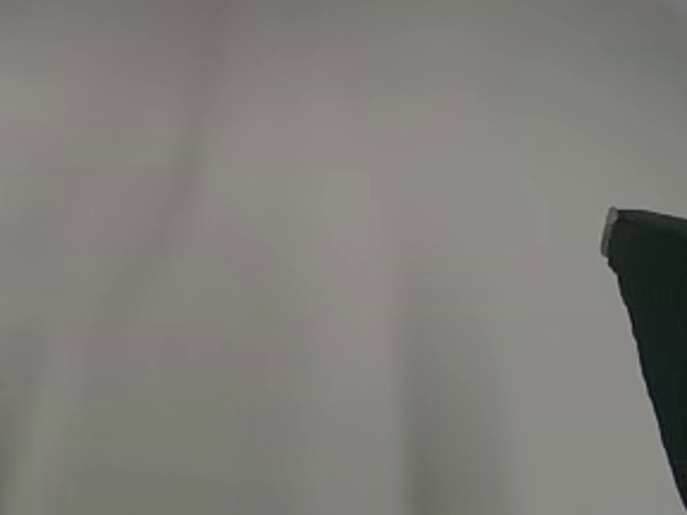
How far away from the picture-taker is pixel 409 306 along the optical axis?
0.740 feet

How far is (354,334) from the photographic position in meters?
0.220

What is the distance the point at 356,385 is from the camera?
212mm

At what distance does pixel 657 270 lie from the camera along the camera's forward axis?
99 mm

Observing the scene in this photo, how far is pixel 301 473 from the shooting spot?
19.8 centimetres

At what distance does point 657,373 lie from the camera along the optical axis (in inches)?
3.91
